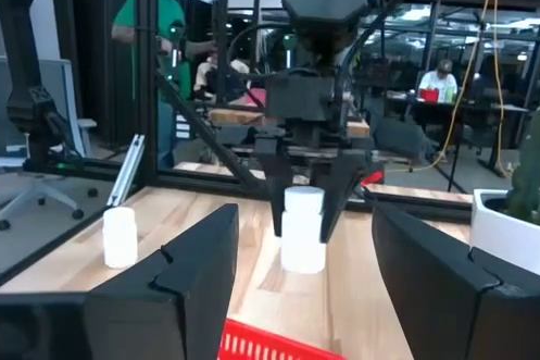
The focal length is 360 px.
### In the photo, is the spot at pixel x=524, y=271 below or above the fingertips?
Below.

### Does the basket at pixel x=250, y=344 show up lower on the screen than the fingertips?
Yep.

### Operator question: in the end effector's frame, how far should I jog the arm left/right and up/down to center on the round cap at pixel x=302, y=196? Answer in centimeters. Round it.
right: 1, down: 8

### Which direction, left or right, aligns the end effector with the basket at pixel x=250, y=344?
left

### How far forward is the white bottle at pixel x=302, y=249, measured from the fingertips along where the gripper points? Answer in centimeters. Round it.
18

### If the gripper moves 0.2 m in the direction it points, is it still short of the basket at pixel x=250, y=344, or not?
Nope.

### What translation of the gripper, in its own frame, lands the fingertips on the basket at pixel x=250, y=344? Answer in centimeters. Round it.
left: 3, down: 18, forward: 12

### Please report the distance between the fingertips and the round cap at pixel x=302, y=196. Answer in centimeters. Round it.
20

